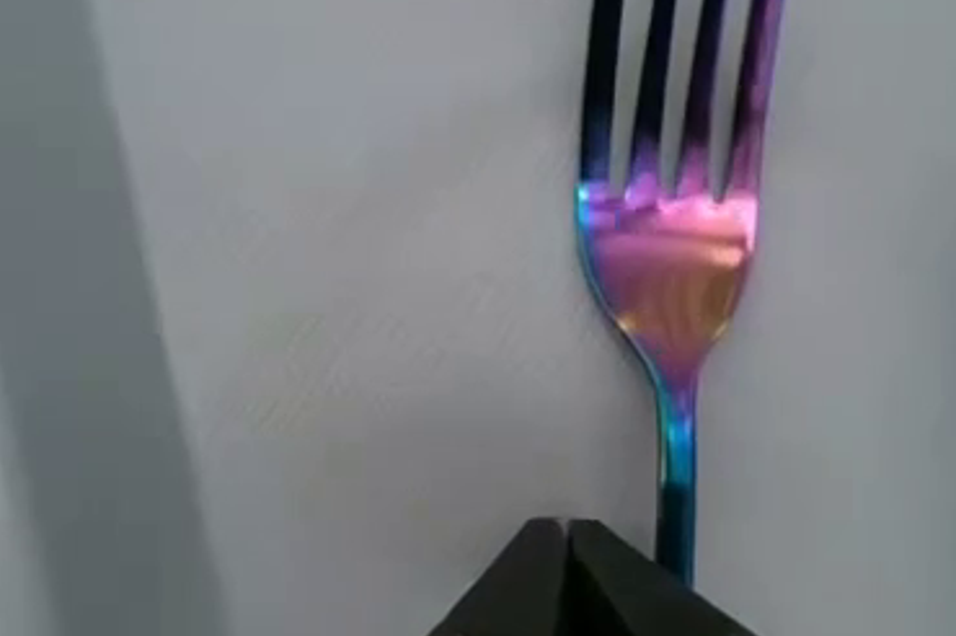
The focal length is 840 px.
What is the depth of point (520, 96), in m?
0.118
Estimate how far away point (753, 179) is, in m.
0.115
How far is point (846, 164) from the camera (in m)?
0.123
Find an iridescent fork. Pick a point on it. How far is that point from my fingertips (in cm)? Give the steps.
Where the fingertips would meet: at (575, 560), depth ≈ 11.0 cm
Iridescent fork: at (665, 233), depth ≈ 11.5 cm
Ahead = object depth - fingertip depth = 11.5 - 11.0 = 0.5 cm
Right of the fingertips ≈ 1.3 cm
Down from the fingertips ≈ -4.4 cm
Total distance = √(ahead² + right² + down²) = √(0.5² + 1.3² + (-4.4)²) = 4.6 cm
